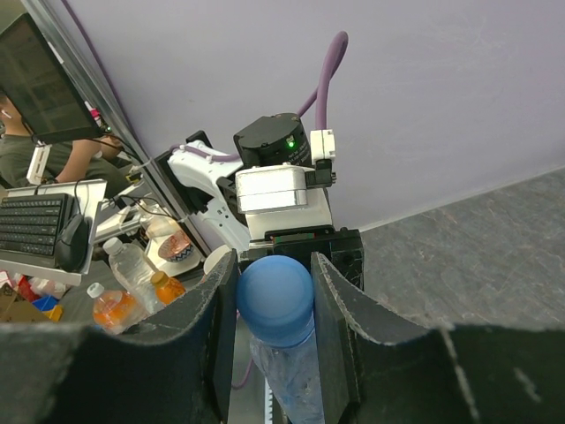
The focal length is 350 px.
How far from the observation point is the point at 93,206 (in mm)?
635

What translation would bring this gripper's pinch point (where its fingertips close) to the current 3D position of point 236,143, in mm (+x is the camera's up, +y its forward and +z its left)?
(83, 162, 38)

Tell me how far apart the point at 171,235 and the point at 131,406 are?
1.077 meters

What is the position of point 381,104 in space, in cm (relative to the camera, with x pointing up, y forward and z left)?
(23.9, 76.3, -22.4)

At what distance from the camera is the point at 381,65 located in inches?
28.13

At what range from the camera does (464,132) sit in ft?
2.640

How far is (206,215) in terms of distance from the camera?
0.593 metres

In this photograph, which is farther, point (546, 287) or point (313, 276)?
point (546, 287)

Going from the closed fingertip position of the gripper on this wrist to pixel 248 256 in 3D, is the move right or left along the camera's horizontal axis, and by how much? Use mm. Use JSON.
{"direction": "left", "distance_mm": 20}

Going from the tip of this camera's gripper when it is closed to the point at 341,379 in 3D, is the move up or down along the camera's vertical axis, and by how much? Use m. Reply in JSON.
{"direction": "down", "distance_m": 0.018}

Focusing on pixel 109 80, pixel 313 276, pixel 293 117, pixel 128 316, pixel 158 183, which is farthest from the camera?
pixel 158 183

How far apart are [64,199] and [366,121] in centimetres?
65.5

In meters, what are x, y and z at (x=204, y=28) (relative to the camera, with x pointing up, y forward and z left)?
(0.358, 0.667, 0.149)

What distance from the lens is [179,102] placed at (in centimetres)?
74.9

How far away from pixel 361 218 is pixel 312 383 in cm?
76.9

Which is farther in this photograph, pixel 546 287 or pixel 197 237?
pixel 197 237

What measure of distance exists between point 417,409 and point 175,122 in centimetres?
80.7

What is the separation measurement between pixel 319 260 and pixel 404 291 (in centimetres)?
62.3

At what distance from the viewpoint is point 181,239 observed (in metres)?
1.051

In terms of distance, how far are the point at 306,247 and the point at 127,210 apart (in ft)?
4.248

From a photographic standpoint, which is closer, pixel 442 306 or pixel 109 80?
pixel 442 306

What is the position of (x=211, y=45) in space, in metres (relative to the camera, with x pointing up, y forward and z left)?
(0.333, 0.684, 0.139)

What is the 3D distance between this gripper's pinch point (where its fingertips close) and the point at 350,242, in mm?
98

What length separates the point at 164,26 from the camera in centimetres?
66.2

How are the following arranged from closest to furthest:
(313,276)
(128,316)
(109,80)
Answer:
(313,276) < (109,80) < (128,316)

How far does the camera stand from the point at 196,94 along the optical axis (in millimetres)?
741

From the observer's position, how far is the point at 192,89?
0.734 metres
